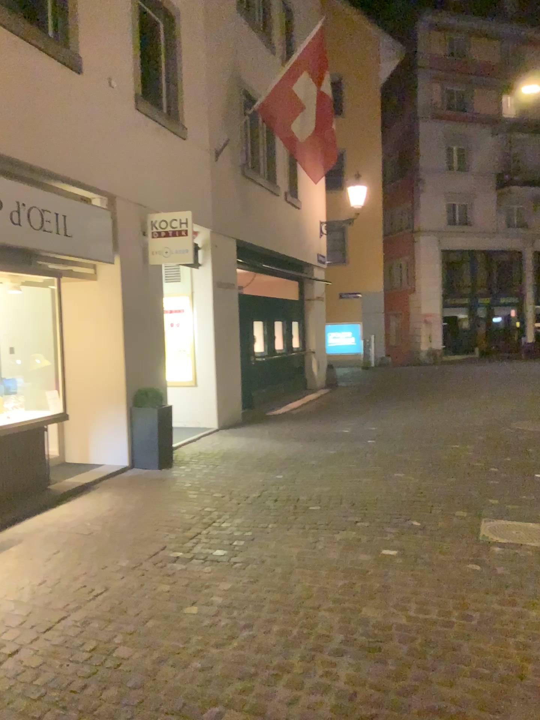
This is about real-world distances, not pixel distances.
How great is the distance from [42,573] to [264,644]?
1.80 meters

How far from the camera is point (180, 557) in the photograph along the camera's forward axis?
4.16 metres

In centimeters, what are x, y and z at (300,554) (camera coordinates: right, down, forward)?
(22, 138, 407)

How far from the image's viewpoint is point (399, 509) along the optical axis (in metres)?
4.87

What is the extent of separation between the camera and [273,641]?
297cm

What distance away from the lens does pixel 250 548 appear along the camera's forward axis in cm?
424

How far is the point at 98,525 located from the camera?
4.84 metres

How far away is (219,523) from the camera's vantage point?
4820 millimetres

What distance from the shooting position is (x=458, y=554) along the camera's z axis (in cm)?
390

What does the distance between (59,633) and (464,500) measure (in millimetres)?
3286

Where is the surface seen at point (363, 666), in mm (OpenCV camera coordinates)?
(426, 1425, 2707)

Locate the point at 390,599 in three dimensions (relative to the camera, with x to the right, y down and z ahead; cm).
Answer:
(68, 138, 333)

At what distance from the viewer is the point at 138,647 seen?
9.91 feet

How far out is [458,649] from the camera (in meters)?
2.79
